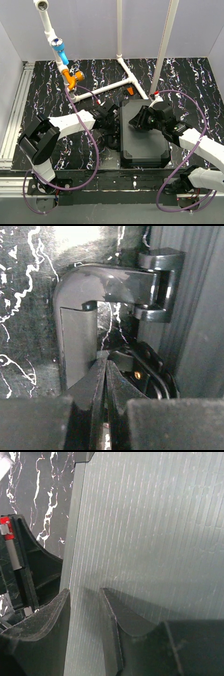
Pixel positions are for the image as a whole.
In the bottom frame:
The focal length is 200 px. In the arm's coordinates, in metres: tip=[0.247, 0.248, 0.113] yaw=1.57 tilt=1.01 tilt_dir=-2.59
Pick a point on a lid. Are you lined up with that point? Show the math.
Lid: at (179, 522)
Where the gripper would land if it went straight down: (94, 589)
Gap right in the image ≈ 0.062 m
Gap up in the image ≈ 0.046 m
Image right, in the arm's axes = (cos(yaw), sin(yaw)) = (cos(1.57), sin(1.57)) = (0.001, 1.000)
Image up, in the arm's axes = (-sin(yaw), cos(yaw)) = (-1.000, 0.001)
Move = gap right × image right + gap up × image up = 0.062 × (0.001, 1.000) + 0.046 × (-1.000, 0.001) = (-0.046, 0.062) m
New position = tip + move = (0.247, 0.248) + (-0.046, 0.062) = (0.201, 0.310) m
Length of the move = √((-0.046)² + 0.062²) = 0.077 m
Lined up (within 0.02 m)? 0.077 ≥ 0.02, so no
